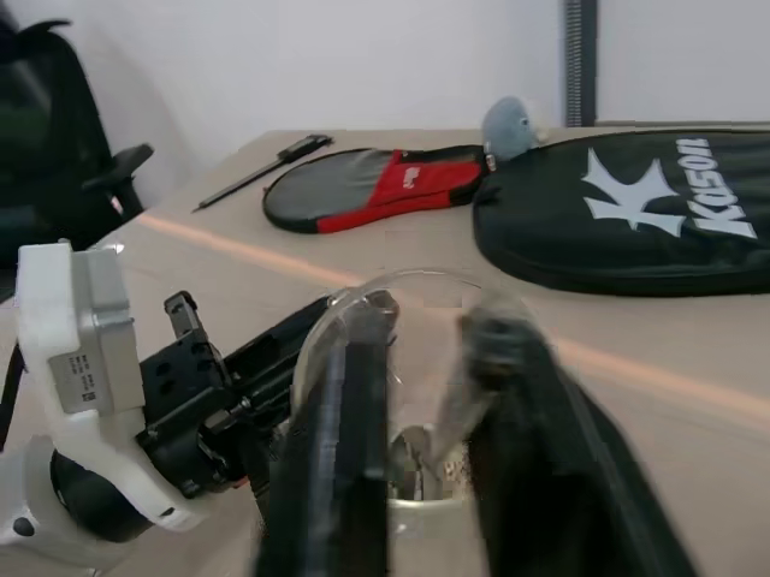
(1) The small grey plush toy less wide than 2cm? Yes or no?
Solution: no
